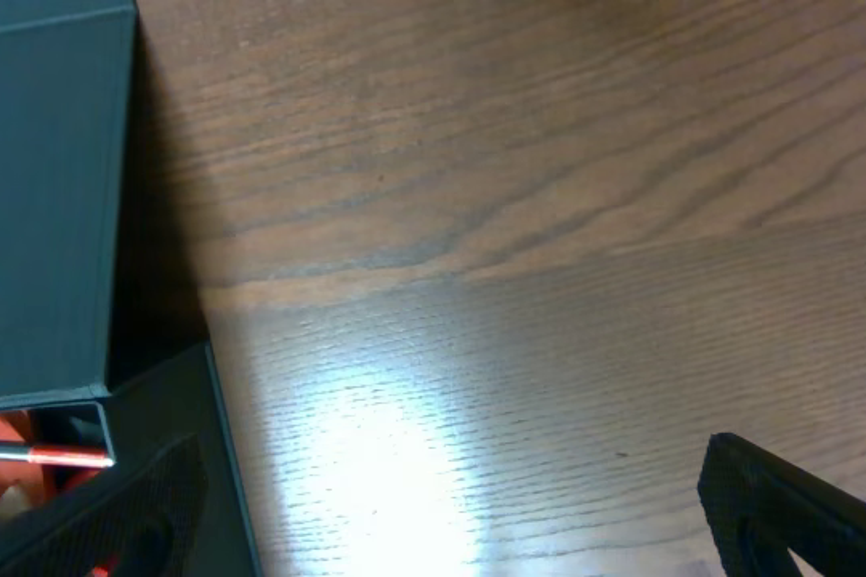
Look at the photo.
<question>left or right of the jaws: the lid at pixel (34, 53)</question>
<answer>left</answer>
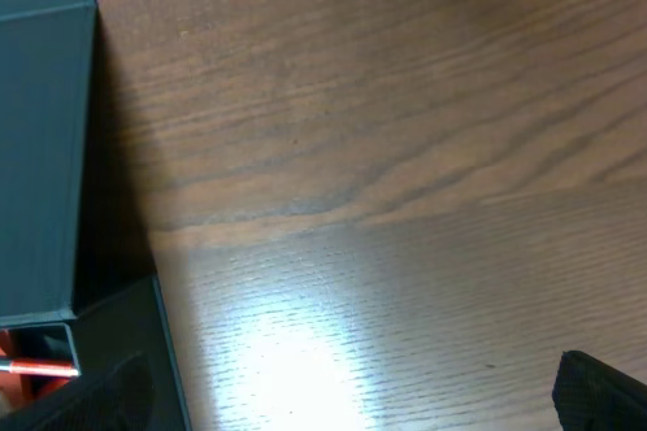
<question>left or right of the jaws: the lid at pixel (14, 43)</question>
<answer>left</answer>
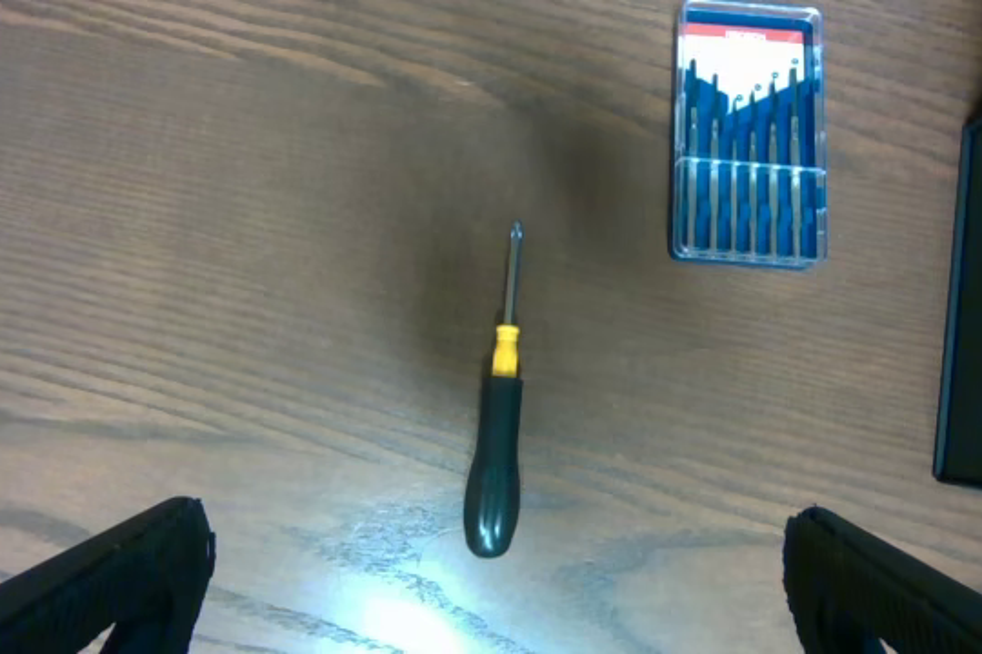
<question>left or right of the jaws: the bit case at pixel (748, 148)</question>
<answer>right</answer>
